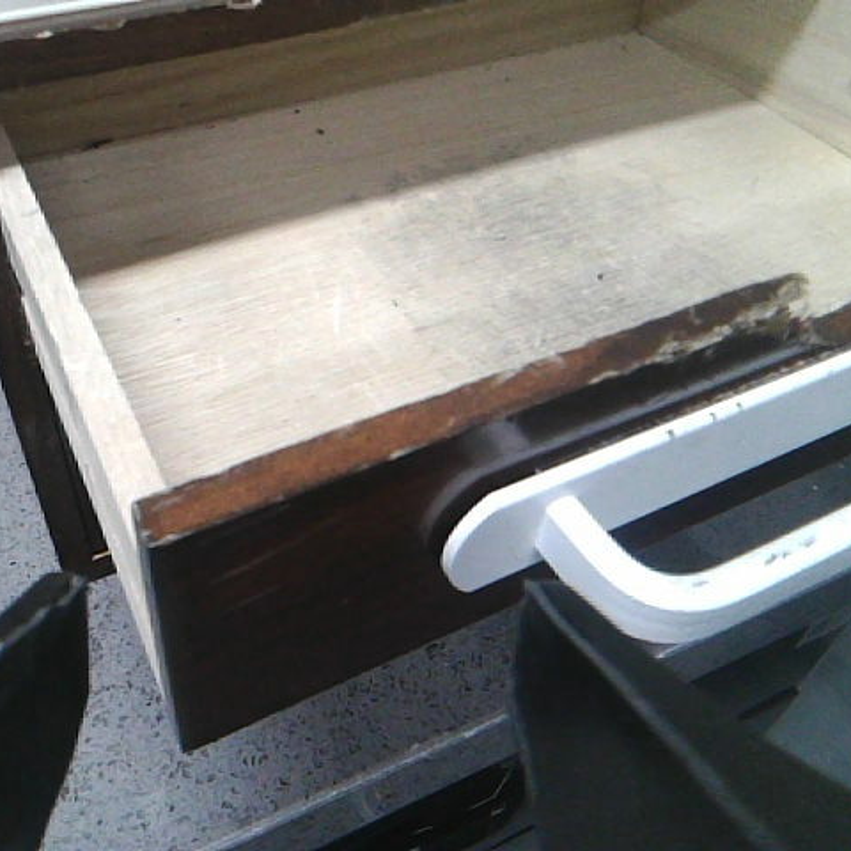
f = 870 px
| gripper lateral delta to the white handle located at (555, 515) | 4.9 centimeters right |
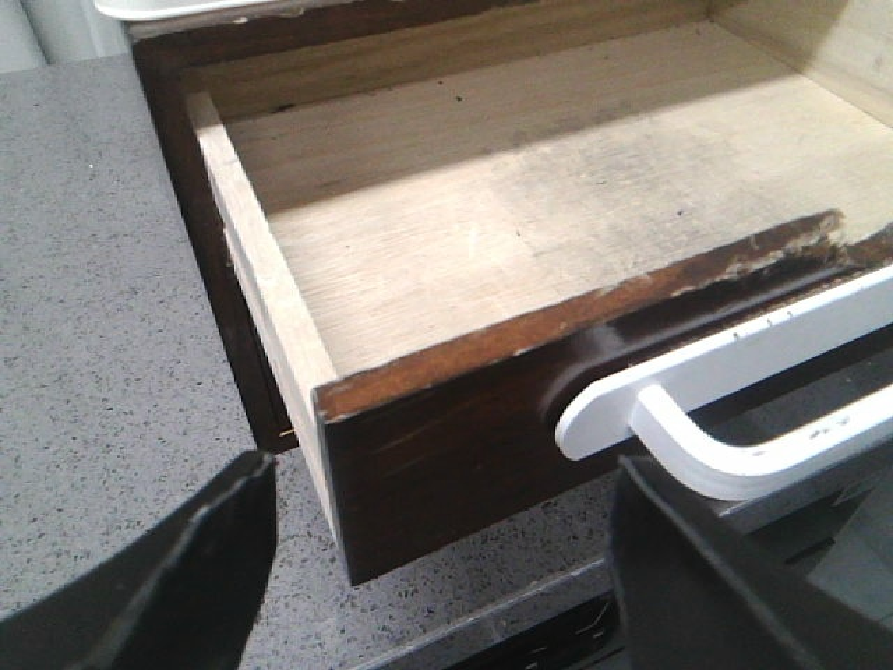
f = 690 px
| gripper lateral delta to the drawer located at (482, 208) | 1.8 centimeters right |
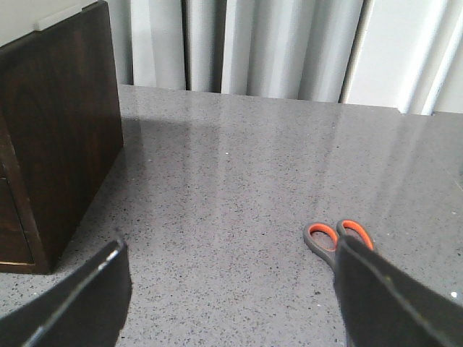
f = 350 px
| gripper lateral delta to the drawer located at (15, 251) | 19.5 centimeters left |
